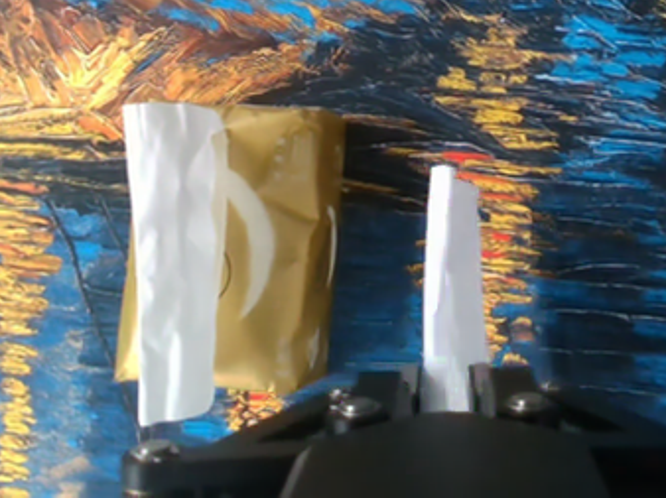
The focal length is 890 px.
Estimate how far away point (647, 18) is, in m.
0.449
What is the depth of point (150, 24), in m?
0.475
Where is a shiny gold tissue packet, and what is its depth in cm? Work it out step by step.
Pixel: (284, 146)
Endpoints: (279, 109), (279, 392)
Apparent size = 392 - 109 = 283 px
True size ≈ 12.8 cm
Depth = focal length * true size / apparent size = 890 * 12.8 / 283 = 40.3 cm
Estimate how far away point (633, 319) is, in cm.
43.5
